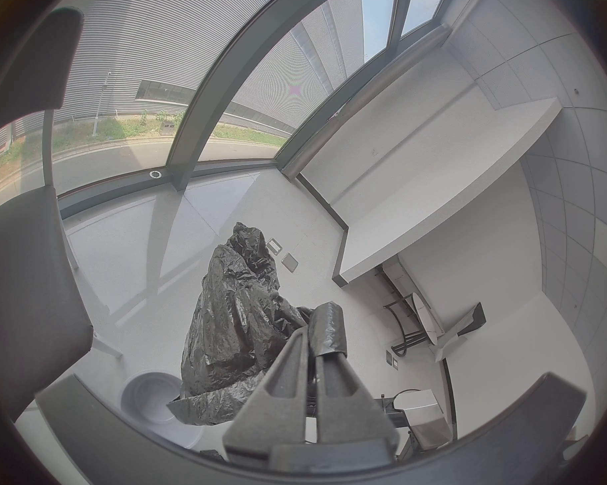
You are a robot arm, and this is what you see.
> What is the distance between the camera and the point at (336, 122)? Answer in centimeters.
about 173 cm
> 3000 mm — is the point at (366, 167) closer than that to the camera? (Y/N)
Y
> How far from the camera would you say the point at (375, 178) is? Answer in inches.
about 84 in
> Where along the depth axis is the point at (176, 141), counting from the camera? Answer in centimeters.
about 73 cm
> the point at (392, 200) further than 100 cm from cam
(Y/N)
Y
